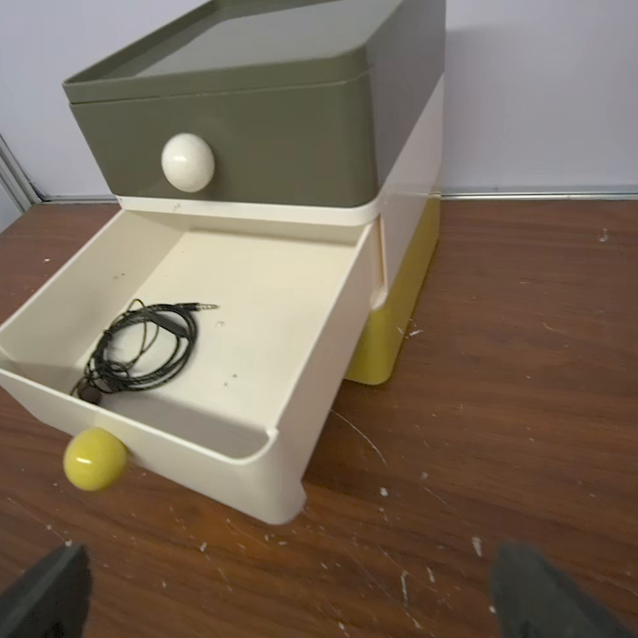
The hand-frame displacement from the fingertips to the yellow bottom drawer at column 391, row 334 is 8.3 cm right, 6.1 cm down and 21.9 cm forward.
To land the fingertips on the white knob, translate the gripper 4.9 cm left, 5.5 cm up and 18.6 cm forward.
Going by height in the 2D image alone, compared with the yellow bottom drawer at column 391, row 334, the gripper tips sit lower.
